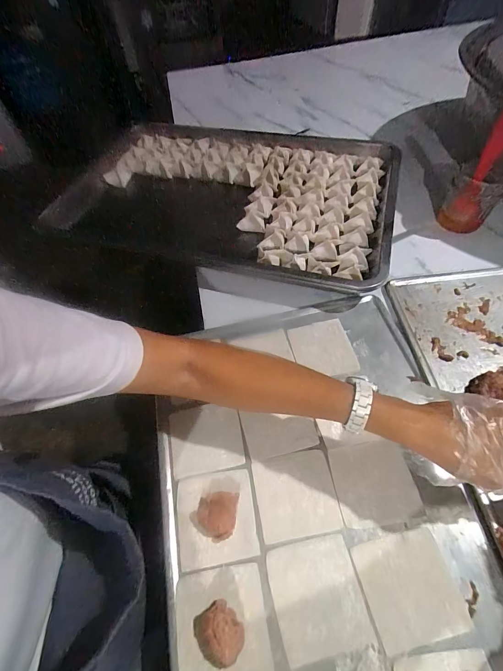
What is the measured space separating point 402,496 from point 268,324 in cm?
25.8

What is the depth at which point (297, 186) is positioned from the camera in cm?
58.1

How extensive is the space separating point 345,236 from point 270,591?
468mm

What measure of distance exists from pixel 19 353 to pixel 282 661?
0.316 m

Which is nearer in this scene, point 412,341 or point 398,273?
point 412,341

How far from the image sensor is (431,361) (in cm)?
39.8

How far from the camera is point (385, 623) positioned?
0.899 ft

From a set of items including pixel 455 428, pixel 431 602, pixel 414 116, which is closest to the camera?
pixel 455 428

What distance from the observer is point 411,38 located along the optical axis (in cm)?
83.5

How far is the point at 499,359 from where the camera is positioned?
39.7 cm

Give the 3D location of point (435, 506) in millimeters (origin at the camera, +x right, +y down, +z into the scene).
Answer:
(184, 170, 315)

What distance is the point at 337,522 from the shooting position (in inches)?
12.41

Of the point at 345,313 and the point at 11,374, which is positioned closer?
the point at 11,374

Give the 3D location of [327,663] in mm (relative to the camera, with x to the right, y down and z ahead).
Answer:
(63, 271, 261)

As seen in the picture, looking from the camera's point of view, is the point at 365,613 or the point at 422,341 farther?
the point at 422,341

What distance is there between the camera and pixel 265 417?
14.74 inches

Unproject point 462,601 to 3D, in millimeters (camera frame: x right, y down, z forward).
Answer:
(186, 234, 278)

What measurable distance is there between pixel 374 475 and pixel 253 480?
5.13 inches

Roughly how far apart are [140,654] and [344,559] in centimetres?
20.9

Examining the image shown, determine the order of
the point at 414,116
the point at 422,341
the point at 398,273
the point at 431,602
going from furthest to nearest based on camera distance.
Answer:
the point at 414,116 > the point at 398,273 > the point at 422,341 > the point at 431,602

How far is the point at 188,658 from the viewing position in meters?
0.267

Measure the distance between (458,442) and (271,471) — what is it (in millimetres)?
183

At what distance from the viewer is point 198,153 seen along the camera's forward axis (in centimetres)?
69.2
